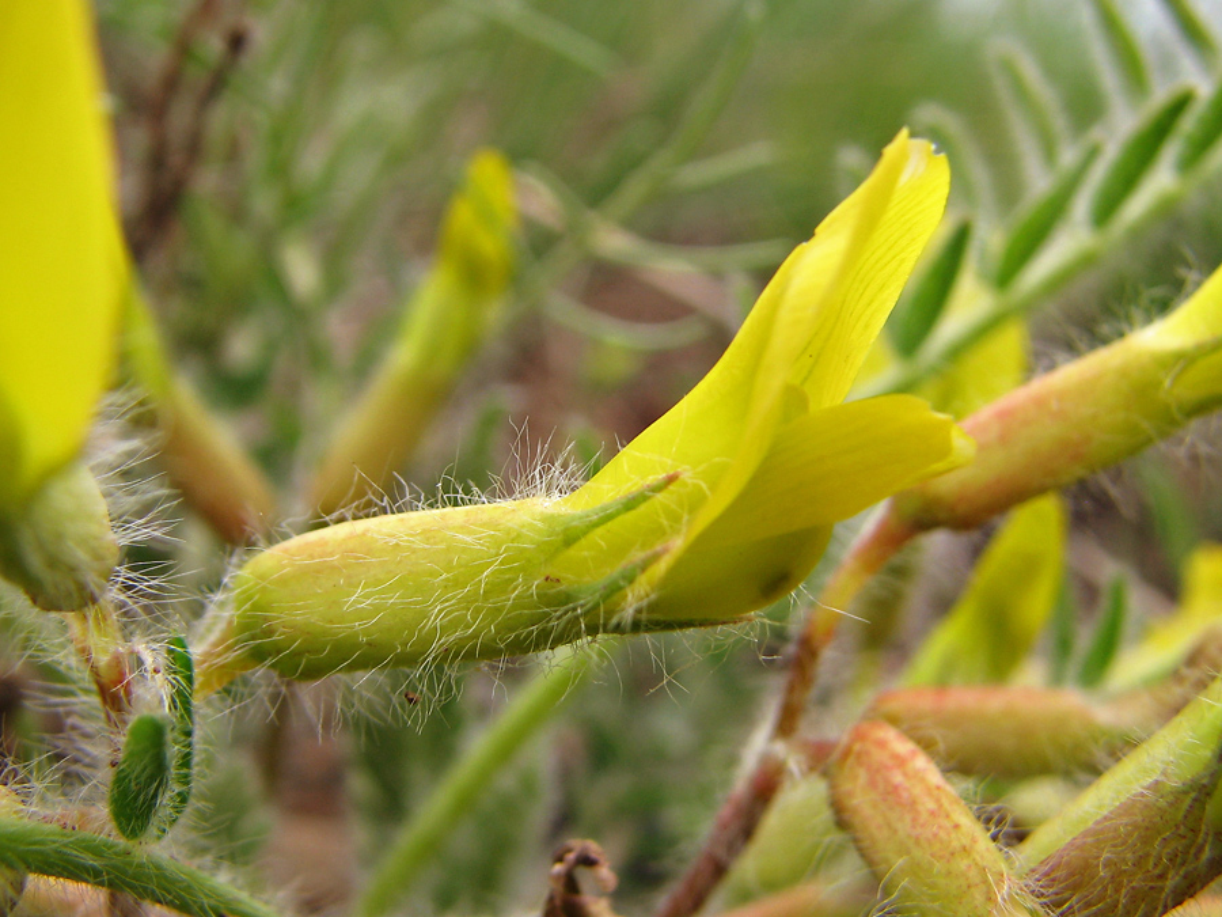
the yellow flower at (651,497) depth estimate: 33 millimeters.
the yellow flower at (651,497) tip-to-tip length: 21 millimeters.
